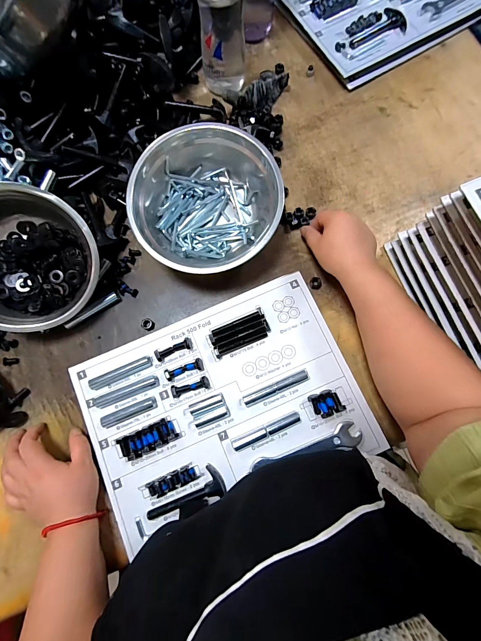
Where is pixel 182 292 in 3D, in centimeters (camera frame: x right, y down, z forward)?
(-9.0, -4.4, 46.0)

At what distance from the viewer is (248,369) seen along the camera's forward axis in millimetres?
429

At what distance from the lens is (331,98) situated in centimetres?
52.8

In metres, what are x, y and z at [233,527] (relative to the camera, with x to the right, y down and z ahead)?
(-0.005, 0.163, 0.233)

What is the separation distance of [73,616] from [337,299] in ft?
1.617

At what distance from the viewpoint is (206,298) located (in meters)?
0.456

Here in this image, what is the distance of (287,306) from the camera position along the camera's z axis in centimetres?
44.6

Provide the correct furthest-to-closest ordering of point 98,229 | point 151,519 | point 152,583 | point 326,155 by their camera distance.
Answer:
point 326,155, point 98,229, point 151,519, point 152,583

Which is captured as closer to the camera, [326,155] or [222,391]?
[222,391]

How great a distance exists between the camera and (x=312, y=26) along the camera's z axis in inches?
21.03

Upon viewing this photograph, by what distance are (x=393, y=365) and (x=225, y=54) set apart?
1.720 ft

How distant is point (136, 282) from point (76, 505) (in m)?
0.307

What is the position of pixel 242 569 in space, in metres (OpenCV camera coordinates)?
(0.001, 0.165, 0.196)

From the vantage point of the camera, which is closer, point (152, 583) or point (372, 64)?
point (152, 583)

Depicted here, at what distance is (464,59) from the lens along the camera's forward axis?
1.783 feet

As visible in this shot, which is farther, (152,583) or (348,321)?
(348,321)

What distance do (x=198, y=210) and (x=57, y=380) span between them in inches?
13.15

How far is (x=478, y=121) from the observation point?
1.690ft

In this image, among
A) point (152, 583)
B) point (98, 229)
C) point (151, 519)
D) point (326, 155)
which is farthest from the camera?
point (326, 155)

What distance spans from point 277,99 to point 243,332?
425 mm

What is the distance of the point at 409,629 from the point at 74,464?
37.7 cm

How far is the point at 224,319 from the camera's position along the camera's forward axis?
0.441 meters

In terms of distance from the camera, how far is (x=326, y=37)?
0.527 m
